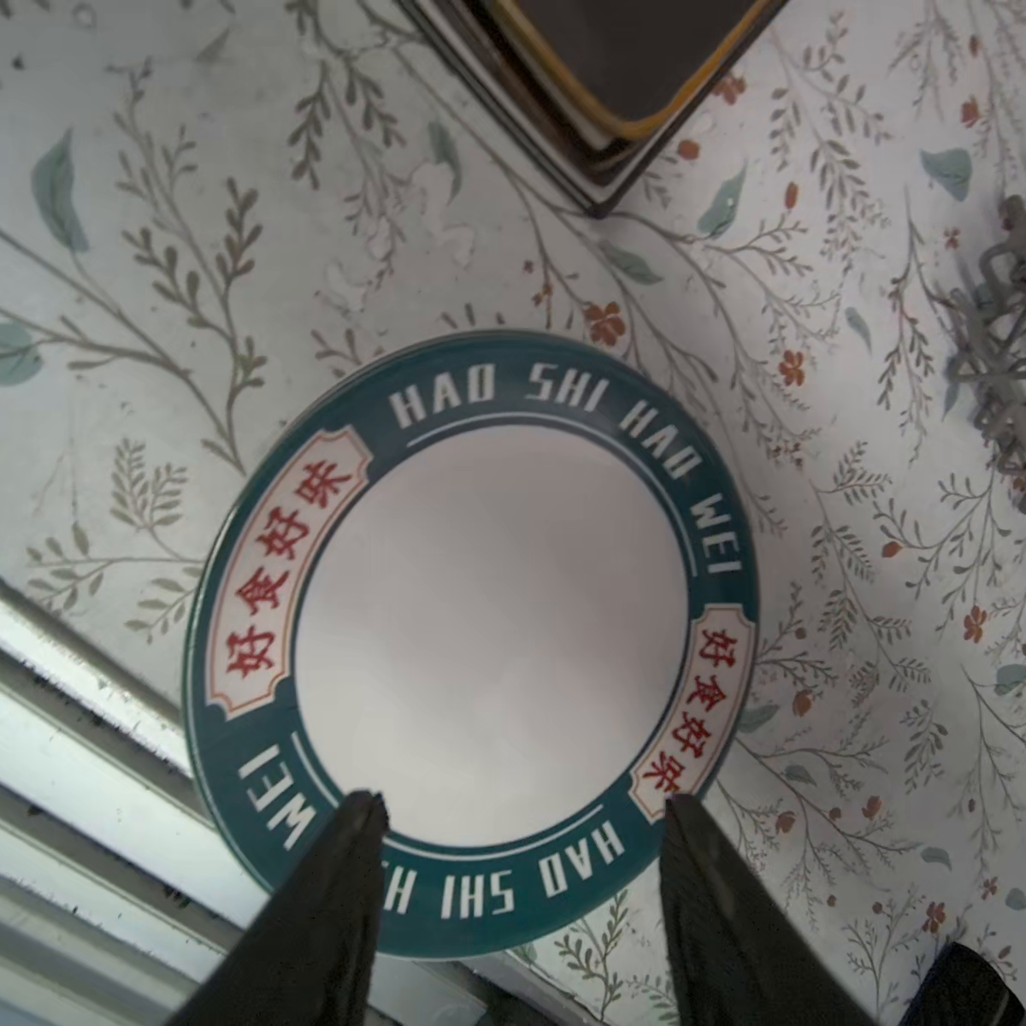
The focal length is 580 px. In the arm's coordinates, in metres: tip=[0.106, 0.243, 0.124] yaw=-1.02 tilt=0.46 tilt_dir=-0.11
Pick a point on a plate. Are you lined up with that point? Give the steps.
Plate: at (474, 635)
Going straight down, the gripper lands at: (428, 630)
Gap right in the picture ≈ 0.016 m
Gap up in the picture ≈ -0.005 m
Picture right, in the arm's axes = (cos(yaw), sin(yaw)) = (cos(-1.02), sin(-1.02)) = (0.523, -0.852)
Picture up, in the arm's axes = (-sin(yaw), cos(yaw)) = (0.852, 0.523)
Move = gap right * picture right + gap up * picture up = 0.016 * (0.523, -0.852) + (-0.005) * (0.852, 0.523) = (0.004, -0.016) m
New position = tip + move = (0.106, 0.243) + (0.004, -0.016) = (0.110, 0.227) m
Length of the move = sqrt(0.004^2 + (-0.016)^2) = 0.016 m
Lined up (within 0.02 m)? 0.016 < 0.02, so yes
